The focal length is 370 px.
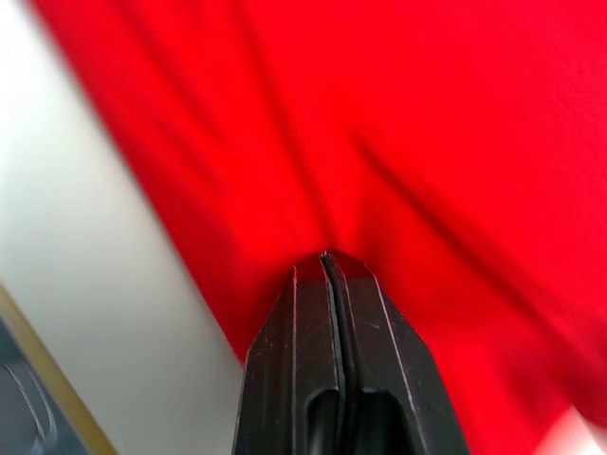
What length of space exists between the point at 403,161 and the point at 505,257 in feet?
0.110

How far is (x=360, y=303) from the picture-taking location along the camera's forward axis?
73mm

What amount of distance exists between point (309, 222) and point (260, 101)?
3.7cm

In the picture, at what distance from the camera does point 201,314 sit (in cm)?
9.3

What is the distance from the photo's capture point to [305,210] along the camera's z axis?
0.293ft

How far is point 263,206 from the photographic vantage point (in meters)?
0.089

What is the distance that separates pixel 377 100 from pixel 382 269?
4.4 cm

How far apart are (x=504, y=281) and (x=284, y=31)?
0.276 feet

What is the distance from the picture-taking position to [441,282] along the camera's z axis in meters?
0.092

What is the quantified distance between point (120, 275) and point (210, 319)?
29 millimetres

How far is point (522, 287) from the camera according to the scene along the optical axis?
3.44 inches

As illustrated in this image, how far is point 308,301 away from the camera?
7.3cm

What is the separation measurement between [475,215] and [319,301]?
0.044 metres

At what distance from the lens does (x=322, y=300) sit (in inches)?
2.91

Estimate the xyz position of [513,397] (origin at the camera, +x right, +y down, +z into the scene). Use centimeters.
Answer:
(5.4, 4.4, 9.4)

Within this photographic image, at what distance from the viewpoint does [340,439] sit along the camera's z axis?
6.2 centimetres

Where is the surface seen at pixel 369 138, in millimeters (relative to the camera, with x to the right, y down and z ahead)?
(16, -21, 89)

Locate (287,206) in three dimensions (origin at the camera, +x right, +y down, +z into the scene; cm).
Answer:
(-0.4, -0.5, 8.9)
